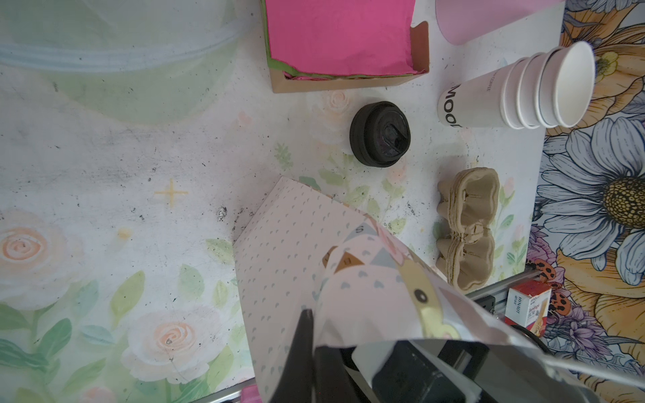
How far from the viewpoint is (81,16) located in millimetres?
211

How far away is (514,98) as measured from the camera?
0.291m

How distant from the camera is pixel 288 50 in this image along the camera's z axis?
0.232 meters

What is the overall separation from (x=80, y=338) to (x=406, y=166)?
483 mm

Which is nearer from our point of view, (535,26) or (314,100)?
(314,100)

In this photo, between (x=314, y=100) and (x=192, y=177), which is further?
(x=314, y=100)

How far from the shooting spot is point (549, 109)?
0.884ft

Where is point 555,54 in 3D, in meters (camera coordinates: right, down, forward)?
(0.283, -0.154, 0.266)

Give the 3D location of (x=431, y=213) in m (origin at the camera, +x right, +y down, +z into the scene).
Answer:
(0.225, 0.033, 0.437)

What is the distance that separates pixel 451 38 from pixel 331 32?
0.253m

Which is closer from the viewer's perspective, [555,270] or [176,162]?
[176,162]

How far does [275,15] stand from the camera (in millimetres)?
224

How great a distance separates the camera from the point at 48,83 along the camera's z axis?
209 millimetres

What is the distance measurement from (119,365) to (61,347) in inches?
2.33

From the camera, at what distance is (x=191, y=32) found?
24.7 centimetres

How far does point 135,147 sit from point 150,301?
16.9 cm

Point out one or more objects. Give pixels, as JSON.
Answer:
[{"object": "clear bowl", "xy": [115, 52]}]

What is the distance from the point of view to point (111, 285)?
0.827ft
